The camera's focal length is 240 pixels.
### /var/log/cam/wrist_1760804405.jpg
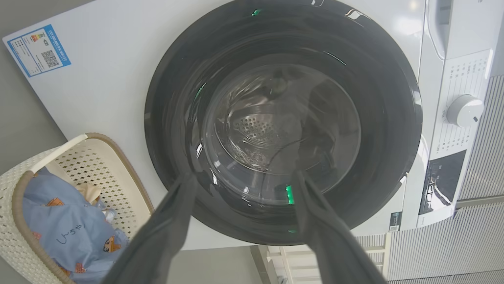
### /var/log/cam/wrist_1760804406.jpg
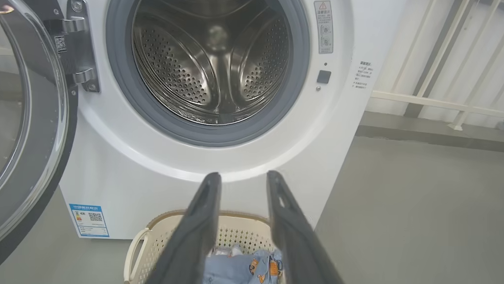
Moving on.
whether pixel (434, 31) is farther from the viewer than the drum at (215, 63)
yes
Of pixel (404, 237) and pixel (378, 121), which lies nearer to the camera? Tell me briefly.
Pretty sure it's pixel (404, 237).
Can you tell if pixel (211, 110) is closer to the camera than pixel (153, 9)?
no
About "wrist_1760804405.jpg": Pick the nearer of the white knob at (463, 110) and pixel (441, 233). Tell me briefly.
The white knob at (463, 110) sits closer.
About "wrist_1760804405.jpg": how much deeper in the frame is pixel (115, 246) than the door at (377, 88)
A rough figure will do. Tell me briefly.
It's 13 cm deeper.
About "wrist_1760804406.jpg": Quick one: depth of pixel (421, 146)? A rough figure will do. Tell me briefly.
Looks like 130 cm.
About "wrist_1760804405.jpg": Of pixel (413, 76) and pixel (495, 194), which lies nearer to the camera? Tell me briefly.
Pixel (413, 76) is closest.
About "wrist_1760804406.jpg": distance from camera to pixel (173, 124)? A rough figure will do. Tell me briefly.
It's 44 cm away.
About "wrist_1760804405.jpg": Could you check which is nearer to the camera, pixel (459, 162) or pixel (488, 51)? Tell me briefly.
Pixel (488, 51) is closer.
